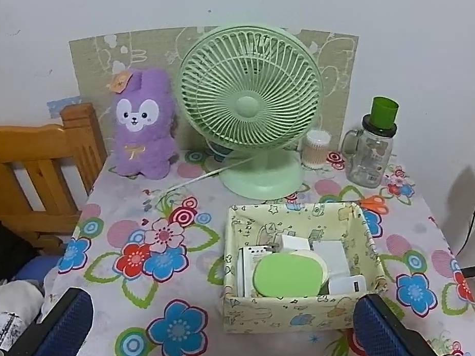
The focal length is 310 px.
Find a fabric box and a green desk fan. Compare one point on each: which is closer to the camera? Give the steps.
Fabric box: at (250, 223), depth ~ 46.4 cm
Green desk fan: at (247, 88), depth ~ 41.2 cm
Comparison: 41.2 < 46.4
Answer: green desk fan
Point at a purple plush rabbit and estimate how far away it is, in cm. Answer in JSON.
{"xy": [145, 106], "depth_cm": 58.8}
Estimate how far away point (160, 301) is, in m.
0.445
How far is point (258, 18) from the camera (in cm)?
53.6
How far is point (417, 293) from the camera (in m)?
0.429
